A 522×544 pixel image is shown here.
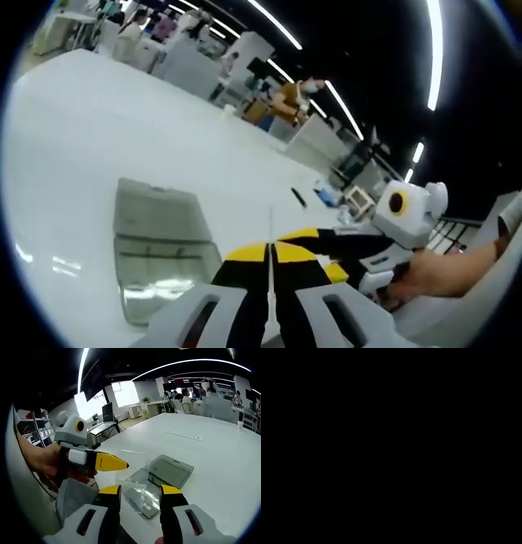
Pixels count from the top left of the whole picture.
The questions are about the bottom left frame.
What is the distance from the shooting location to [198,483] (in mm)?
231

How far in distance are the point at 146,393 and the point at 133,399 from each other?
4.074 feet

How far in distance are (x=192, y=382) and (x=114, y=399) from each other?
4072 millimetres

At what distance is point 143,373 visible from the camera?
12.404 feet

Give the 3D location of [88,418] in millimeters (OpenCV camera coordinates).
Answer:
(-2501, -1478, 3648)

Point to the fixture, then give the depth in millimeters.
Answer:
[169, 470], 305 millimeters

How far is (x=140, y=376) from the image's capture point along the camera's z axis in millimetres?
4301

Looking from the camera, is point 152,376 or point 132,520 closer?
point 132,520

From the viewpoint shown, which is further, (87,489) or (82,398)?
(82,398)

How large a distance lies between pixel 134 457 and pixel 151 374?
6.306 metres

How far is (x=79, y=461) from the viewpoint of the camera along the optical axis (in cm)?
10.6

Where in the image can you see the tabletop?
(220, 458)

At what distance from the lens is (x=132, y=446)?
0.590 meters

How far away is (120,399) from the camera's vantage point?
14.704 feet

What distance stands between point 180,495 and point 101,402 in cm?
475.0

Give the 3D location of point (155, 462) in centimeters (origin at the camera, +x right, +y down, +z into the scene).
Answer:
(8.0, 6.4, 35.9)

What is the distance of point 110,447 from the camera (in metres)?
0.667

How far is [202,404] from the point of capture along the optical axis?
31.99 inches

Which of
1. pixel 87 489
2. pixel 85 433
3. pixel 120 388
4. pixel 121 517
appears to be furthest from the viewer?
pixel 120 388
